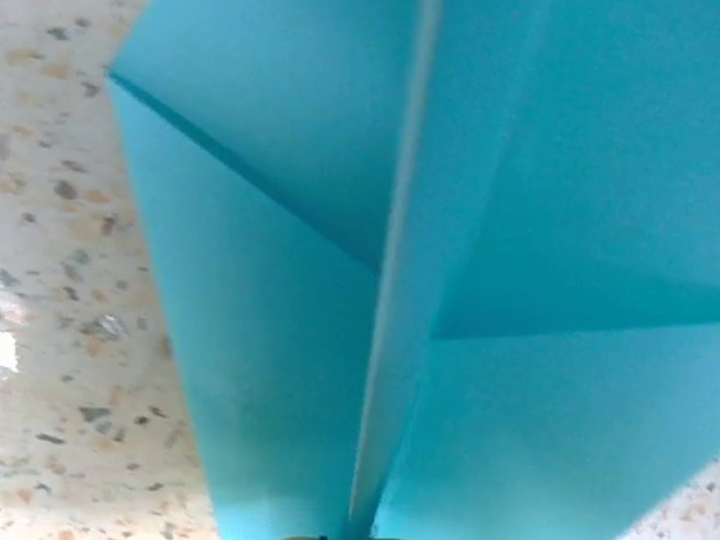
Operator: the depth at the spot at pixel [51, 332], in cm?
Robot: 9.0 centimetres.
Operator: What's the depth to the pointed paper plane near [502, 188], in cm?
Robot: 10.1 centimetres.
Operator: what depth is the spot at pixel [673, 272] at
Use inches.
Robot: 4.5 inches.
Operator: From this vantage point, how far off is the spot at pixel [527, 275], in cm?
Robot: 10.7 centimetres.
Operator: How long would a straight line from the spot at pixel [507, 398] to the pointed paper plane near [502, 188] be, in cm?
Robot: 3.6 centimetres.
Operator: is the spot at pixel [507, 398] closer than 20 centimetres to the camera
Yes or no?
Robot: Yes.
